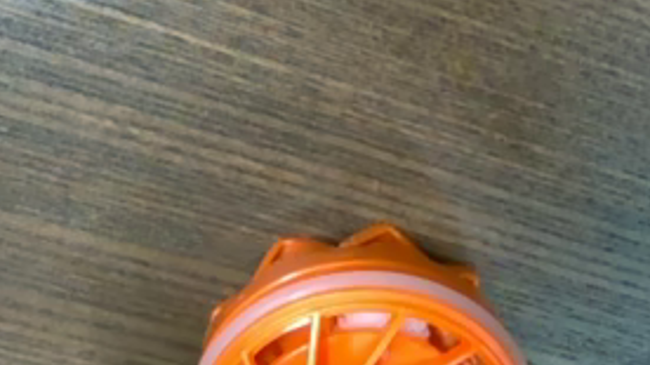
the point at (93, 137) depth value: 5 in
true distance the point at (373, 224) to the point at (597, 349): 2 in
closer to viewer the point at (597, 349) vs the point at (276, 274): the point at (276, 274)
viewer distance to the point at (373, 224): 5 in
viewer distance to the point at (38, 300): 5 in
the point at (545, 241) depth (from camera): 5 in
